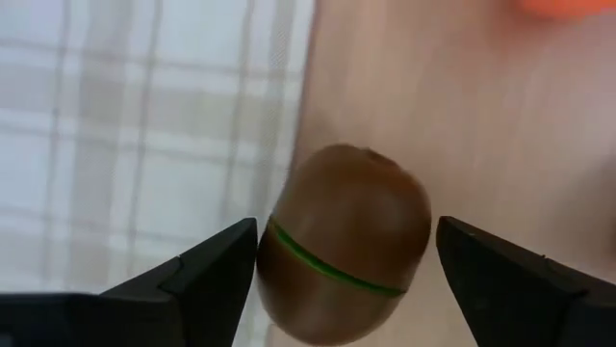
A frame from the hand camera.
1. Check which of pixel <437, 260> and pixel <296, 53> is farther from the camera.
Pixel <296, 53>
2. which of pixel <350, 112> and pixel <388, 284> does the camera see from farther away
Pixel <350, 112>
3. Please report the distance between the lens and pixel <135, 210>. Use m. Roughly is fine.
Around 0.12 m
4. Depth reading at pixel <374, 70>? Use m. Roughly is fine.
Around 0.12 m
